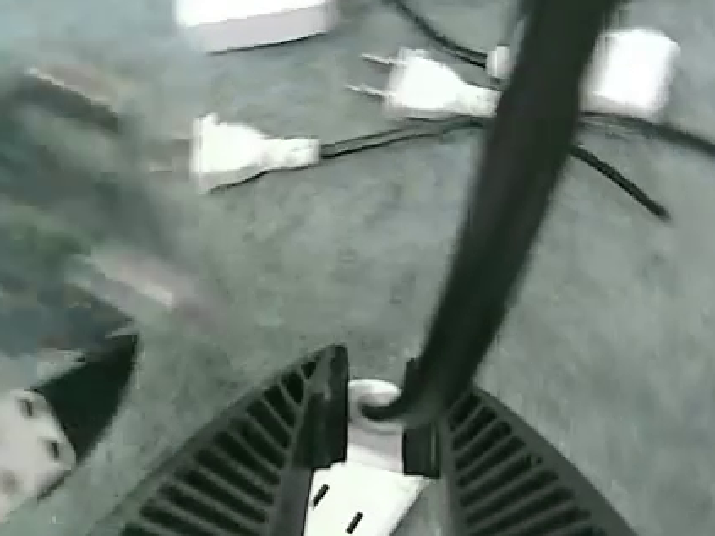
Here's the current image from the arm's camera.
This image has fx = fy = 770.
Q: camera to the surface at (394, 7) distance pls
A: around 302 mm
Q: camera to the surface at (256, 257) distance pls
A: around 266 mm
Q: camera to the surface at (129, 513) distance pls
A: around 93 mm
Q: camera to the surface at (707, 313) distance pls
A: around 243 mm
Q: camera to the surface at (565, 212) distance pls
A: around 261 mm
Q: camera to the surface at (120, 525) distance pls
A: around 91 mm
